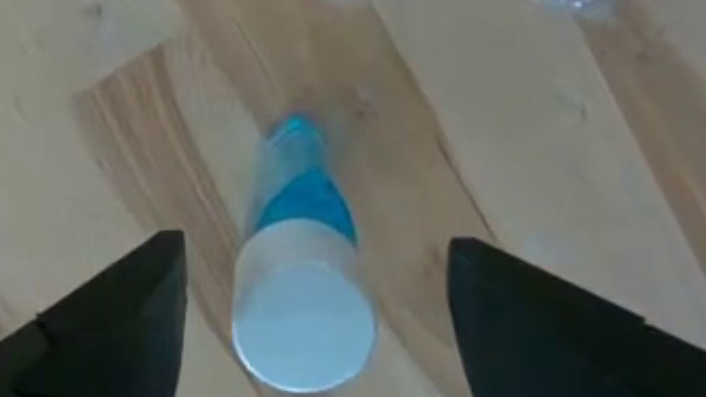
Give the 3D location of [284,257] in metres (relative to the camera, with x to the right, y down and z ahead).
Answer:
(-0.011, 0.009, 0.110)

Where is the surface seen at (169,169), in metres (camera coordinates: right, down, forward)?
(-0.051, -0.008, 0.188)

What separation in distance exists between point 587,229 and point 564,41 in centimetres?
5.4

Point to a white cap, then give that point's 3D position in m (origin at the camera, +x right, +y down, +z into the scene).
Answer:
[299,282], at (-0.008, 0.013, 0.107)

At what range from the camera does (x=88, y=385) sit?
63 mm

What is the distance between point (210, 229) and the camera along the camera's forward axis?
19.4 centimetres

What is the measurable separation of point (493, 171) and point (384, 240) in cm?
3.6

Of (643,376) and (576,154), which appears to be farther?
(576,154)

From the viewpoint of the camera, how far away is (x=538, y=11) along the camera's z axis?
0.614ft

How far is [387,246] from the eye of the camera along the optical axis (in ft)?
0.66

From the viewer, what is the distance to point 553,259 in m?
0.21

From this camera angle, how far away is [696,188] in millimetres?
208

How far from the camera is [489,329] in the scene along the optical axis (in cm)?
9.6

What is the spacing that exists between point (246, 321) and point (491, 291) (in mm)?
37

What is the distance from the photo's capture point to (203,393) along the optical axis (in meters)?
0.21

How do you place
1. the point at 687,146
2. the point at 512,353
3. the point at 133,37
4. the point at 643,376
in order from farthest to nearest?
the point at 687,146 → the point at 133,37 → the point at 512,353 → the point at 643,376

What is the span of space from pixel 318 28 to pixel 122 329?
125mm

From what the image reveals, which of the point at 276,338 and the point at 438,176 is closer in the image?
the point at 276,338
